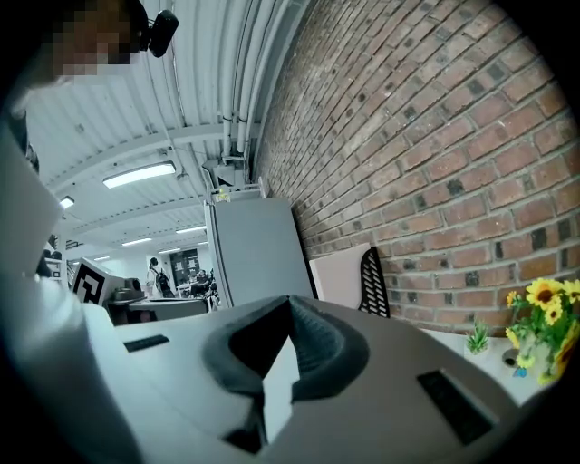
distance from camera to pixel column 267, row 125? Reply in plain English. Looking through the camera, pixel column 267, row 125 is about 47.7 in away.
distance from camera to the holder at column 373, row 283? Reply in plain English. Looking through the camera, the holder at column 373, row 283 is about 16.4 in away.
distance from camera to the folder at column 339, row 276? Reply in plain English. Looking through the camera, the folder at column 339, row 276 is about 15.9 in away.
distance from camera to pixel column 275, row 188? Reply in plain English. Looking through the camera, pixel column 275, row 188 is about 51.5 in away.
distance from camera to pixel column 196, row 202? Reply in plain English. Looking through the camera, pixel column 196, row 202 is about 112.0 in away.
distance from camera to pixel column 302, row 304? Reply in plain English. Looking through the camera, pixel column 302, row 304 is about 3.6 in away.
